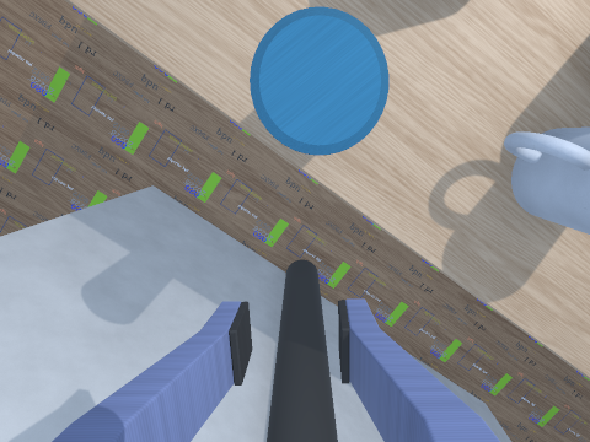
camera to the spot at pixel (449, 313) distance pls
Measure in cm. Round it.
roughly 99 centimeters
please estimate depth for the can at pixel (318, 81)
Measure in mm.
roughly 128 millimeters
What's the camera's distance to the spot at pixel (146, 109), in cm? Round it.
roughly 88 centimeters
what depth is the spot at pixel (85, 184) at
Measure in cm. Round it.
roughly 93 centimeters
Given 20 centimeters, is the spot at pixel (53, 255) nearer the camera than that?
nope
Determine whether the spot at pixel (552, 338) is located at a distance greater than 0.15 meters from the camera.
yep
